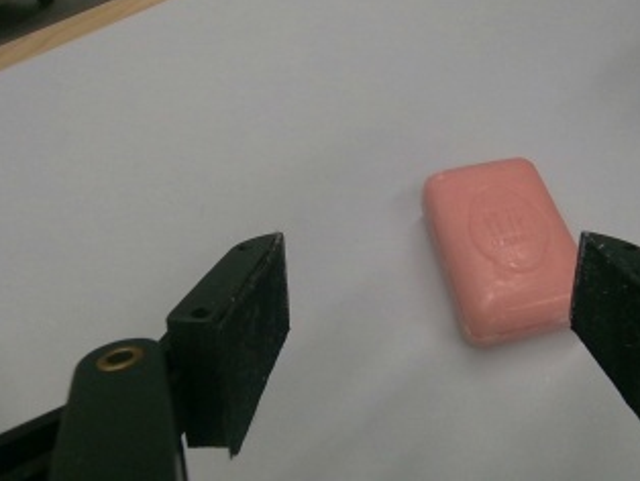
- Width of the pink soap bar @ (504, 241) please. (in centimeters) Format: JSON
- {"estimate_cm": 5.2}
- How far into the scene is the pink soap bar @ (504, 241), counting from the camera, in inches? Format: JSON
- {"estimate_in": 7.0}
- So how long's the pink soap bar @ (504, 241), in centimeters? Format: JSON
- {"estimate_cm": 7.6}
